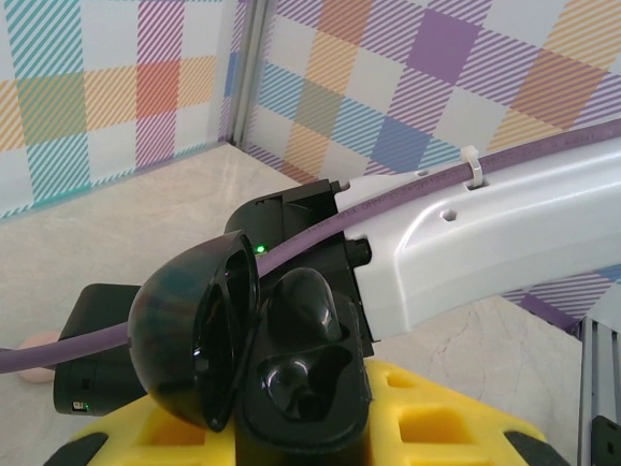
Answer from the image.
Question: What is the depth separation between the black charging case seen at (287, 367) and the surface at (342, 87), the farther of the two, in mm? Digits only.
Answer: 692

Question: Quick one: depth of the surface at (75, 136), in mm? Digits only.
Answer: 590

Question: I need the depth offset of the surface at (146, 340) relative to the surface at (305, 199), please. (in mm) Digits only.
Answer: -137

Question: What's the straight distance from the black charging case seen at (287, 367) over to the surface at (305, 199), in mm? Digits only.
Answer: 132

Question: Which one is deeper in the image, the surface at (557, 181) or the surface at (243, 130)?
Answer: surface at (243, 130)

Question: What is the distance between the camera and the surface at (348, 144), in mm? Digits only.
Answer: 801

